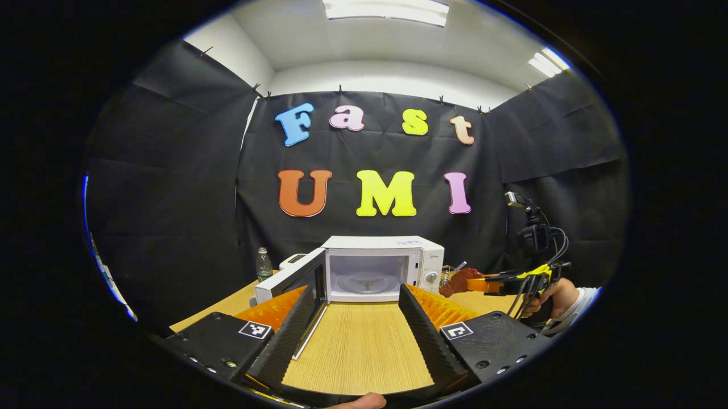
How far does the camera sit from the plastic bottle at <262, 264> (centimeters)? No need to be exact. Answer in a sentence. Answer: The plastic bottle at <262, 264> appears at a camera distance of 52 centimeters.
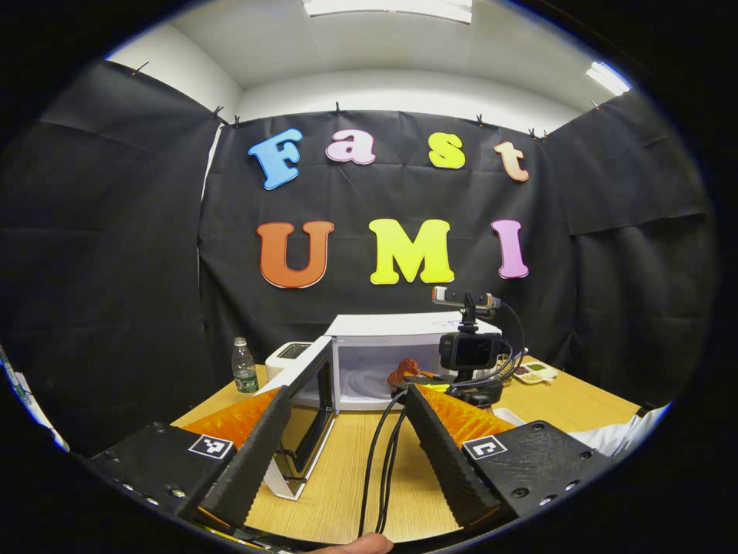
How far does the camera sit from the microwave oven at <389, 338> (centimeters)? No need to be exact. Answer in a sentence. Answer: The microwave oven at <389, 338> appears at a camera distance of 48 centimeters.
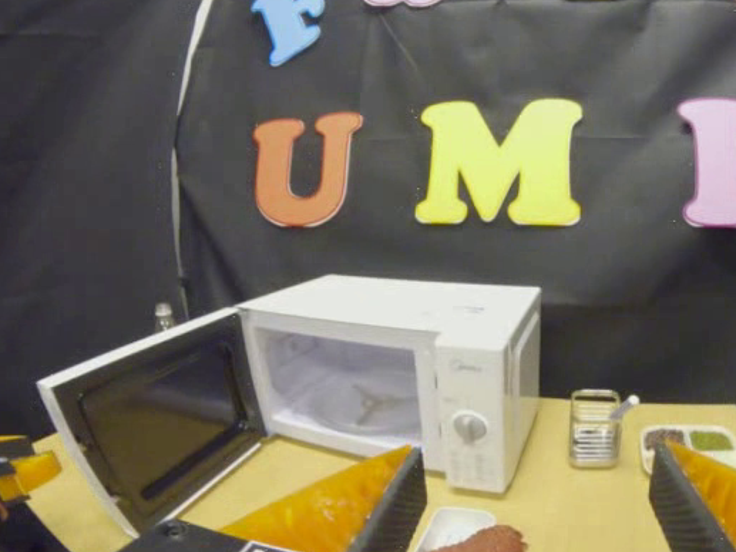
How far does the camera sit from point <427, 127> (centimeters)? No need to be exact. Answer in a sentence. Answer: Point <427, 127> appears at a camera distance of 97 centimeters.
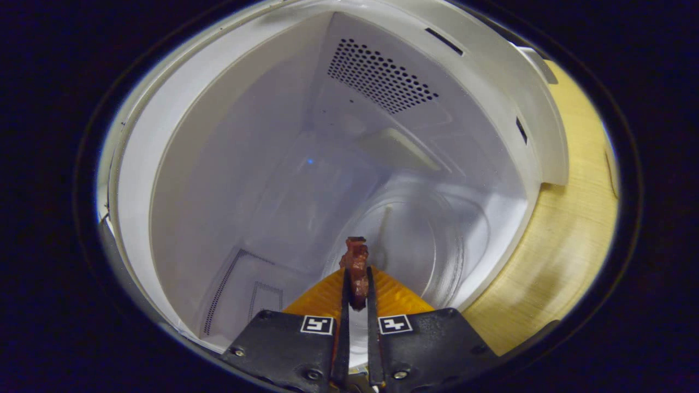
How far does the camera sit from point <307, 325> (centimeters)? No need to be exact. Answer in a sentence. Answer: Point <307, 325> appears at a camera distance of 6 centimeters.
